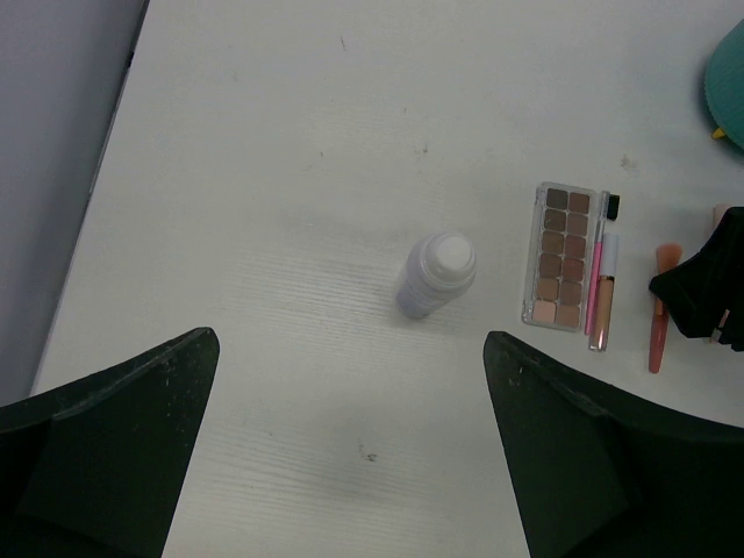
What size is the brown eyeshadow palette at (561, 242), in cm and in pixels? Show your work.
Real size ≈ 13.2 cm
Opposite edges: (551, 327), (569, 186)
Size in pixels = √((569 − 551)² + (327 − 186)²) = 142 px
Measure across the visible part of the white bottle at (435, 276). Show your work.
Real size ≈ 3.9 cm
Opposite edges: (416, 244), (449, 300)
Size in pixels = √((449 − 416)² + (300 − 244)²) = 65 px
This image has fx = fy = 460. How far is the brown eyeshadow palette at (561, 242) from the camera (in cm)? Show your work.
Distance = focal length × real size ÷ size in pixels = 460 × 13.2 ÷ 142 = 42.8 cm
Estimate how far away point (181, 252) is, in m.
0.396
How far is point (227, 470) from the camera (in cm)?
36.8
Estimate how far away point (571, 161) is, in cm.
42.3
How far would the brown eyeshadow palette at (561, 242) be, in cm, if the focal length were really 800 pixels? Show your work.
Distance = focal length × real size ÷ size in pixels = 800 × 13.2 ÷ 142 = 74.4 cm
